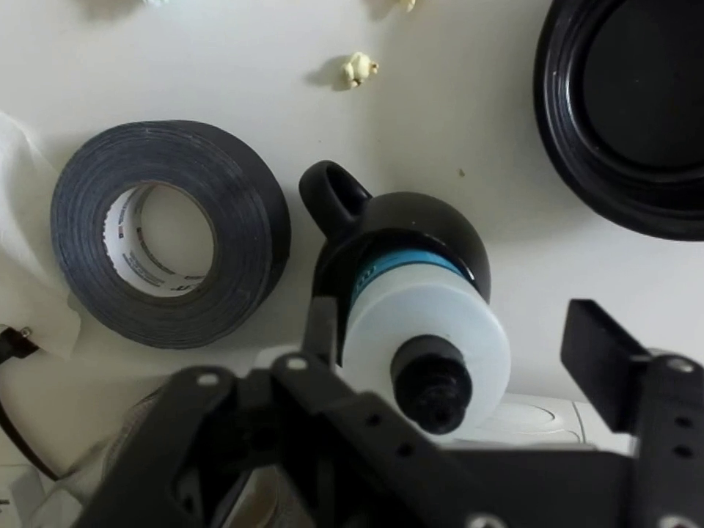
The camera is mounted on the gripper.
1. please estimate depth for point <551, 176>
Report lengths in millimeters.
351
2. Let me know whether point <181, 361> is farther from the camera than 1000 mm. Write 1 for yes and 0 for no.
0
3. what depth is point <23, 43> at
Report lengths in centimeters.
37.9
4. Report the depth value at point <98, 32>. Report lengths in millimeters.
369
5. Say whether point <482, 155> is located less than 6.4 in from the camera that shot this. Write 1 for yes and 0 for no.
0
